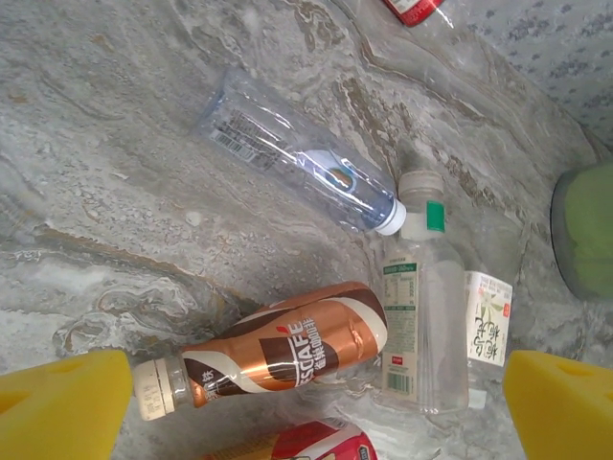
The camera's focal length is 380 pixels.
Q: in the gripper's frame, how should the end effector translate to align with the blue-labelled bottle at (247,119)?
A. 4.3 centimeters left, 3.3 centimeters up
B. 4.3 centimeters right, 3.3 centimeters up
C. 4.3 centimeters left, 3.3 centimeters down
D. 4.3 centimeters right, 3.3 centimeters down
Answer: A
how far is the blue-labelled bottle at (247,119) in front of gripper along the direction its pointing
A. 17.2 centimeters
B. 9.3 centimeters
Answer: A
